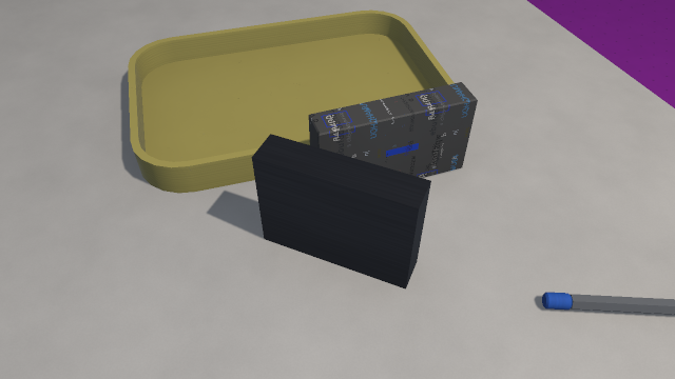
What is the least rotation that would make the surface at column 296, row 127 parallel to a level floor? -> 0 degrees
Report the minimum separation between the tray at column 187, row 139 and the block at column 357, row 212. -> 3.4 cm
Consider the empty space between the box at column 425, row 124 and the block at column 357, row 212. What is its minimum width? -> 1.8 cm
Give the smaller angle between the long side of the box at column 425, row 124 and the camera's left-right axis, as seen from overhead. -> 19 degrees
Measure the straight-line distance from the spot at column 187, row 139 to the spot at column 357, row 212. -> 16.2 cm
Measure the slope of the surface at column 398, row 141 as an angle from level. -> 90 degrees
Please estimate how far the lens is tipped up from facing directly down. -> 44 degrees
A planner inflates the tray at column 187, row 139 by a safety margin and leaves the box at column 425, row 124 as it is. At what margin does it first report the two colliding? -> 0.8 cm
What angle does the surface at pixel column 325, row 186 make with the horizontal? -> 90 degrees
